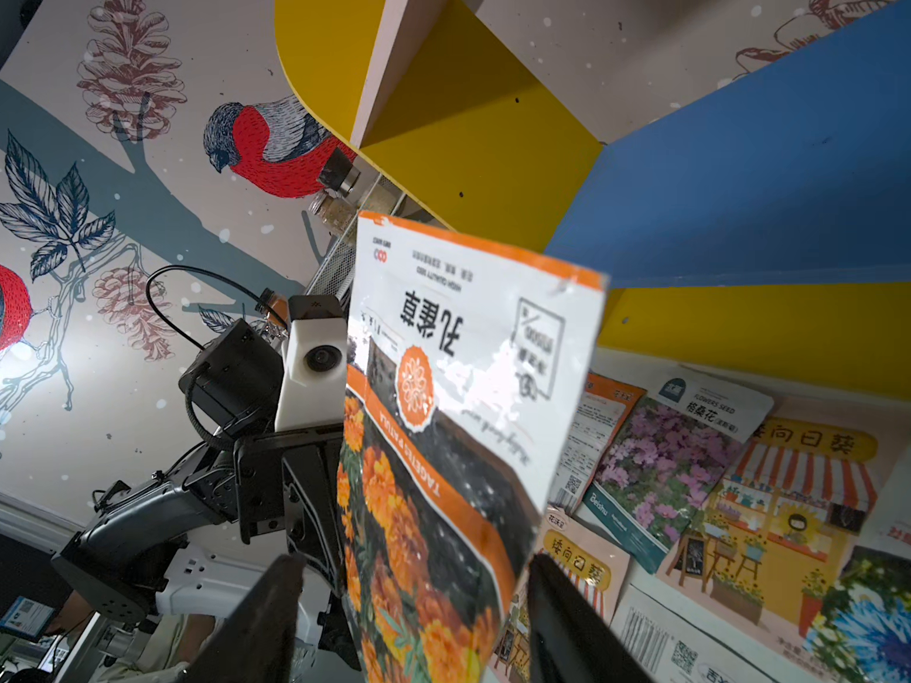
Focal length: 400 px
Question: What offset, measured in the gripper's frame, separates the fingertips from the marigold seed bag at <457, 390>?
Answer: 1.1 cm right, 3.8 cm up and 1.6 cm forward

